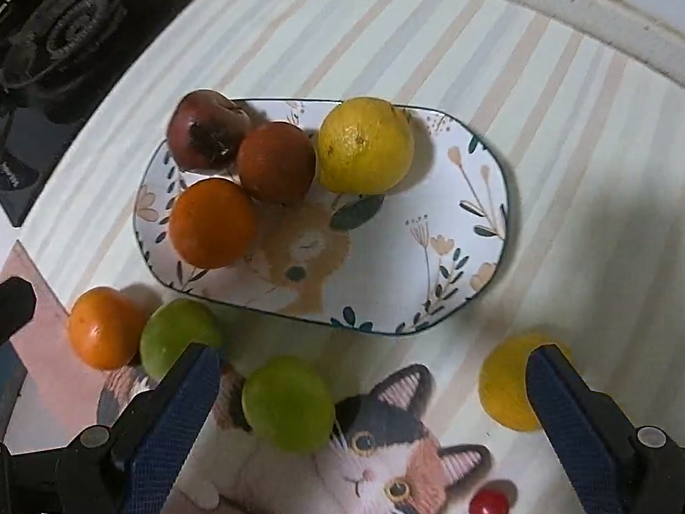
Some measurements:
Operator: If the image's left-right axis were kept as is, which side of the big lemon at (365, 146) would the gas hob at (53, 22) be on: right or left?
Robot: Left.
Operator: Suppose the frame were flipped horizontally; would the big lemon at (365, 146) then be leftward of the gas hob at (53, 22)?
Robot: Yes.
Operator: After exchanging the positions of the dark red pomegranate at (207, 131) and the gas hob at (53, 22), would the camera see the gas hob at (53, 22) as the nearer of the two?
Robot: Yes.
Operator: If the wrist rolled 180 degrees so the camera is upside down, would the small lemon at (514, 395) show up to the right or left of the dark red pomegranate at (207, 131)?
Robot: Left.
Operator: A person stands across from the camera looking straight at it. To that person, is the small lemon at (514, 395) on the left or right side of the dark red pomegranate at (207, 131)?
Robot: Left.
